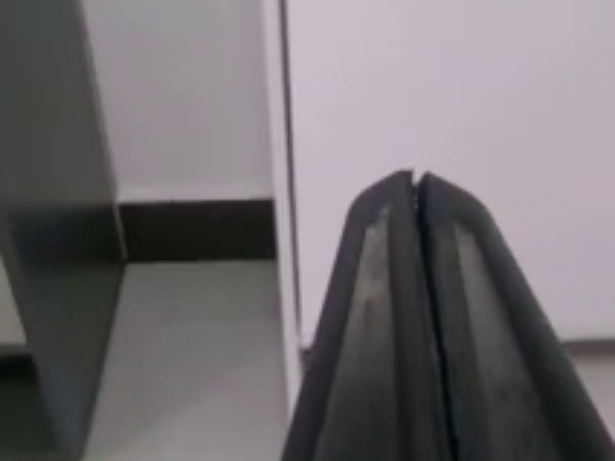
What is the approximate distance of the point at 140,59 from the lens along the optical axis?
84.5 cm

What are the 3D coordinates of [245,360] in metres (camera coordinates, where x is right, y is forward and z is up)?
(-0.057, 0.866, -0.117)

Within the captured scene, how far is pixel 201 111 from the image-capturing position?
34.52 inches

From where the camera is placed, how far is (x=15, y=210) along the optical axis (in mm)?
640

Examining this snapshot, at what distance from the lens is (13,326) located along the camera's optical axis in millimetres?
678

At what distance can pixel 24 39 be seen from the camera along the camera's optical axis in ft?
2.187

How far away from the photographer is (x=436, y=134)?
58.0 cm

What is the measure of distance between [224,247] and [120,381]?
18.4 cm

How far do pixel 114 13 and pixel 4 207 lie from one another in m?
0.260

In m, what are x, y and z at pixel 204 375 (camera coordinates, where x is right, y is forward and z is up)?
(-0.092, 0.856, -0.129)

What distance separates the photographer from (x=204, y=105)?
872 mm

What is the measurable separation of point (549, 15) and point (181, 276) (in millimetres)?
513

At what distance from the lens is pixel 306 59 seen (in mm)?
549

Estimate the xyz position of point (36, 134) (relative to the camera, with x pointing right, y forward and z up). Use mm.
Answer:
(-191, 687, 67)

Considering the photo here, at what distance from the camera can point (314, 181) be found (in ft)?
1.968

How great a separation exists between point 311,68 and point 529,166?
0.495 feet
